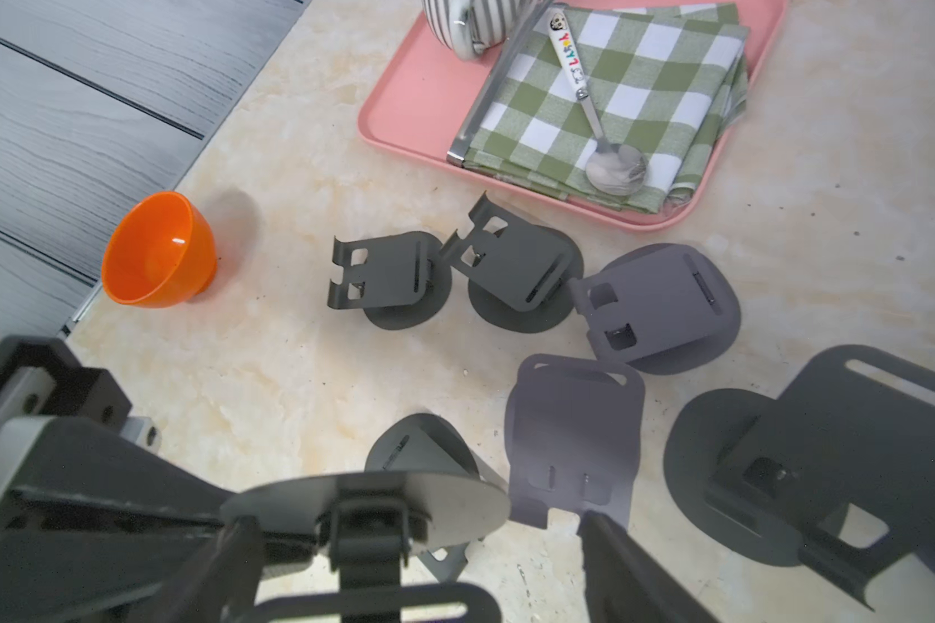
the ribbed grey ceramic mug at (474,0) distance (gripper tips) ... 13.8 inches.
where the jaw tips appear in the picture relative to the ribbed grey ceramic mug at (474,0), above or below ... Below.
